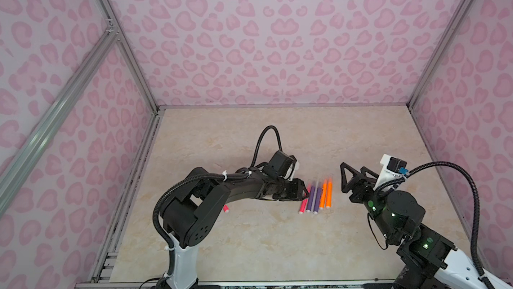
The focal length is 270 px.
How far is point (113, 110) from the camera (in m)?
0.98
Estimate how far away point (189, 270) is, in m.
0.62
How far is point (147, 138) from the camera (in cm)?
117.8
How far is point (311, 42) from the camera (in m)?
1.04
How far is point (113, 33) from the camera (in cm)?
91.5
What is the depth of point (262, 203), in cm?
93.6
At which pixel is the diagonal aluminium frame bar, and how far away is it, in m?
(105, 44), 0.871 m
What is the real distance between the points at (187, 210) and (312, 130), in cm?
74.1
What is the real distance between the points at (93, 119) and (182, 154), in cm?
32.4
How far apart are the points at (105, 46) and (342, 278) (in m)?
1.02
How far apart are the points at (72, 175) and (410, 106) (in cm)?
133.2
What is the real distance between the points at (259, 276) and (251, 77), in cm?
74.2
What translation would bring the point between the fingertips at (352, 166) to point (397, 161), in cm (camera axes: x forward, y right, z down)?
-12.5, 6.5, -2.7
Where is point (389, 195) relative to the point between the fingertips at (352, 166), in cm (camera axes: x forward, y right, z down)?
-18.3, 1.9, 3.6
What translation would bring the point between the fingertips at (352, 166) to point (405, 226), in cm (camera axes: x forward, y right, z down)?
-19.2, 4.8, 9.6
